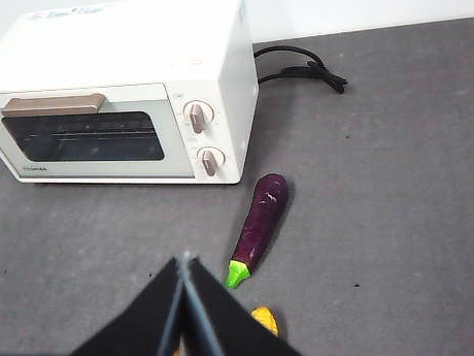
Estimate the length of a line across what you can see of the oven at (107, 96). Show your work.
Physical span ≈ 26.1 cm
Edge pixels: (97, 7), (118, 183)
Span in pixels = √((118 − 97)² + (183 − 7)²) = 177 px
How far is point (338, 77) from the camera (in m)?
0.739
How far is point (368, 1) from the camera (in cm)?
81.8
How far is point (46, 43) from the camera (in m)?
0.652
